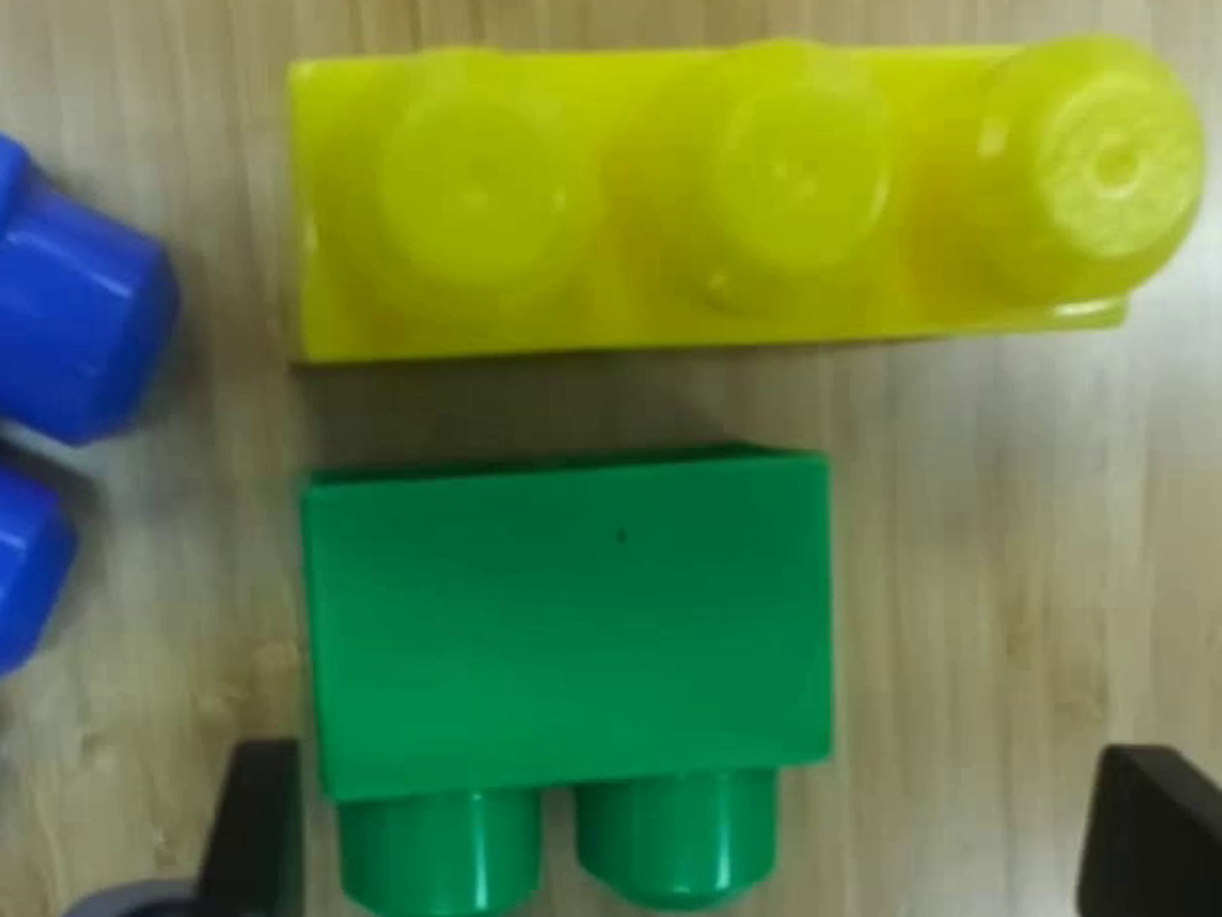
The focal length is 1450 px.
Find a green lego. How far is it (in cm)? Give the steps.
Pixel: (570, 610)
Edges: (316, 708), (831, 674)
Apparent size = sqrt((831 - 316)^2 + (708 - 674)^2) = 516 px
True size ≈ 6.0 cm
Depth = focal length * true size / apparent size = 1450 * 6.0 / 516 = 16.9 cm
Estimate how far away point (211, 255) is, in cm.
18.7
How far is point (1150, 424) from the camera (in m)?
0.204
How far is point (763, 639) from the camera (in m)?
0.167
